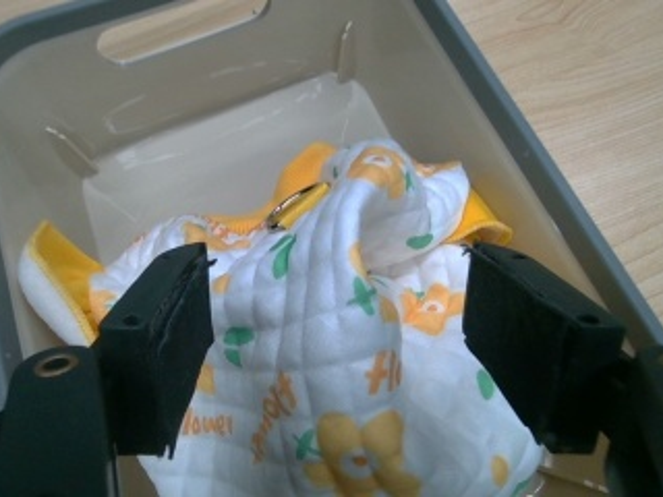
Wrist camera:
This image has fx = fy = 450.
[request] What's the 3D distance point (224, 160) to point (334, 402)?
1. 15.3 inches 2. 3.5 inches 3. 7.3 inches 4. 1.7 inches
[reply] 3
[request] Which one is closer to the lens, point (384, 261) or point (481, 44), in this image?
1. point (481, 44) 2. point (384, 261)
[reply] 2
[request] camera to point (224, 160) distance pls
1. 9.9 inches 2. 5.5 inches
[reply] 1
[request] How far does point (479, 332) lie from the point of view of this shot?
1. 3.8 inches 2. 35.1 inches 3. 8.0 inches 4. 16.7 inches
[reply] 1
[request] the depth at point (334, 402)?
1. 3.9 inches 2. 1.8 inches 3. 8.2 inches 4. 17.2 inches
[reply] 1
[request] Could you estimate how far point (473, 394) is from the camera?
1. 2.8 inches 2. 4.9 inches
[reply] 2
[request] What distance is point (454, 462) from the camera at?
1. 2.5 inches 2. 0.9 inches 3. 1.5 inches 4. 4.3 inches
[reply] 4
